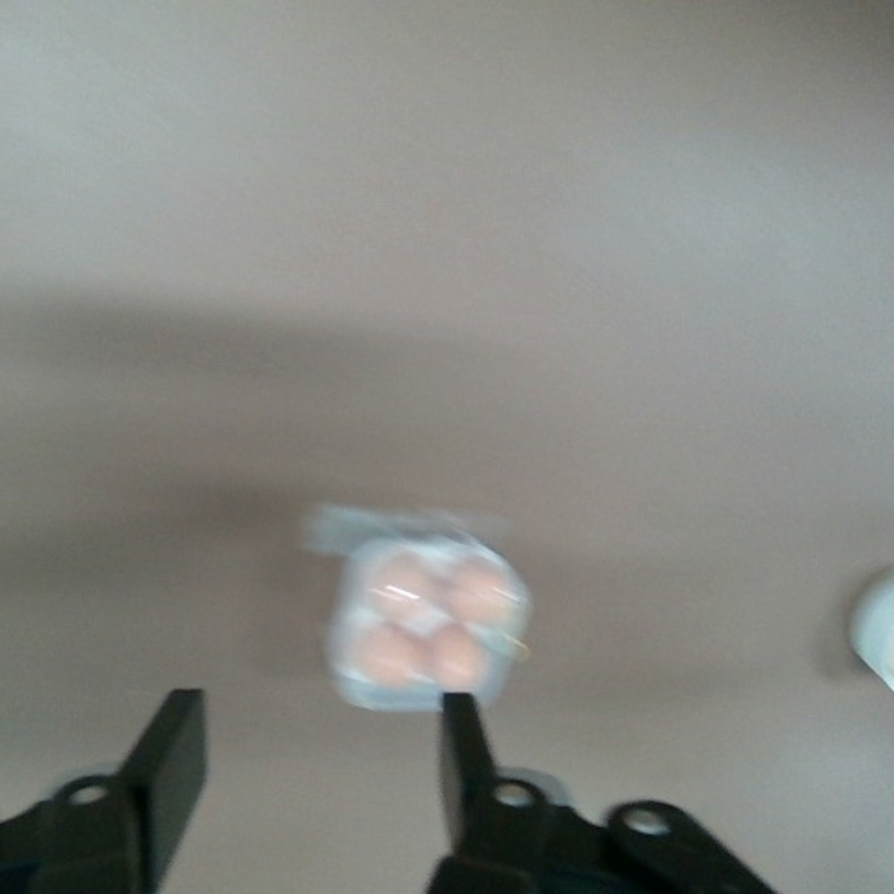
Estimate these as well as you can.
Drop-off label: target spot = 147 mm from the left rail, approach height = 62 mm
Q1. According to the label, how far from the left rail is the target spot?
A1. The target spot is 147 mm from the left rail.

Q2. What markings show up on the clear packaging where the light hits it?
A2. There are short, bright white streaks of reflected light on it.

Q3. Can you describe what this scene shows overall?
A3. A plain greyish-beige surface is seen from above, with a clear package of four brown eggs lying on it. Two black gripper fingers reach in from the bottom, and a pale rounded object is partly cut off at the right edge. The picture is a bit blurry, and soft shadows fall across the left side.

Q4. To center the gripper on the point seen at [425, 624], go left or right?
A4. right

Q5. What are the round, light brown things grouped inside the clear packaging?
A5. Eggs

